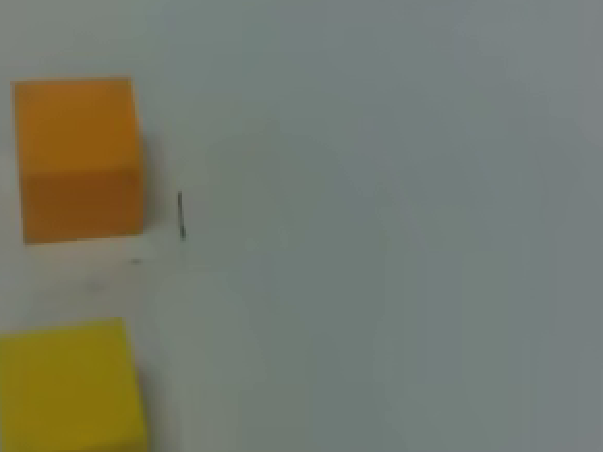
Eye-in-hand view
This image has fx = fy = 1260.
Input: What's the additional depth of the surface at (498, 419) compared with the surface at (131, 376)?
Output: 5.7 cm
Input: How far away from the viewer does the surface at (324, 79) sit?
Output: 51.4 cm
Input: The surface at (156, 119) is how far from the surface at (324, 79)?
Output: 7.3 cm
